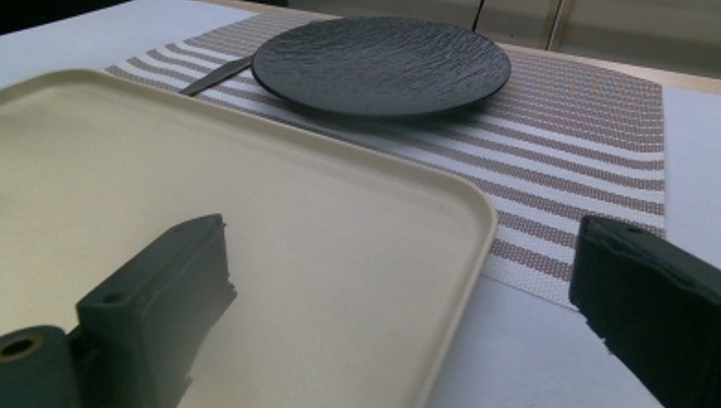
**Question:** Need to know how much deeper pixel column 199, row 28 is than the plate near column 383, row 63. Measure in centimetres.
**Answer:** Roughly 10.4 cm

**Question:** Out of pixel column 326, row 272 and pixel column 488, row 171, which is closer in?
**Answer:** Pixel column 326, row 272

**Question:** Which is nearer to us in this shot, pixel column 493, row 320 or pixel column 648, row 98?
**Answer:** Pixel column 493, row 320

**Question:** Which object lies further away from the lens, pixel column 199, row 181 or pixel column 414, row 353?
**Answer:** Pixel column 199, row 181

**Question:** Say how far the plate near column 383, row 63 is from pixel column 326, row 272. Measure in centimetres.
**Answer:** Roughly 23.1 cm

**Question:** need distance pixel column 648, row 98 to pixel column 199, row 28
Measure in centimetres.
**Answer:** Roughly 44.8 cm

